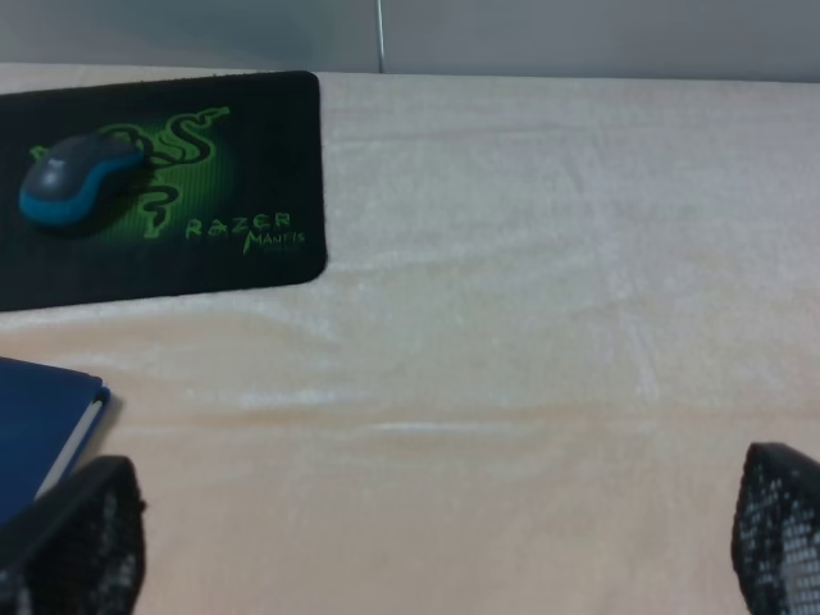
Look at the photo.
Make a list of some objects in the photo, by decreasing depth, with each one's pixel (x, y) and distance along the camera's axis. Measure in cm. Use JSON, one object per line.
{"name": "black mouse pad", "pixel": [231, 195], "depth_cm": 53.5}
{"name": "blue computer mouse", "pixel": [71, 182], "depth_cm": 49.6}
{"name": "blue notebook", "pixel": [48, 414], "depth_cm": 41.4}

